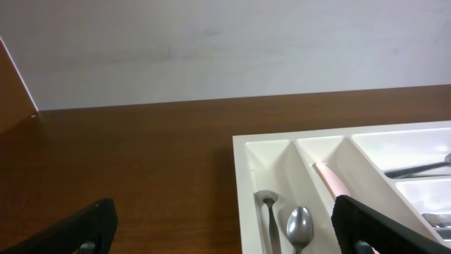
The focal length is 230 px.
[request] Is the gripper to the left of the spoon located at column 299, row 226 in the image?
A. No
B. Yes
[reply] B
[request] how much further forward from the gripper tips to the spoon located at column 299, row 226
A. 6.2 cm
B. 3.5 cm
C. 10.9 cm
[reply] C
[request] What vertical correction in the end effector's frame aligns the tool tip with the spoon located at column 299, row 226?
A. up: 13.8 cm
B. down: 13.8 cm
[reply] B
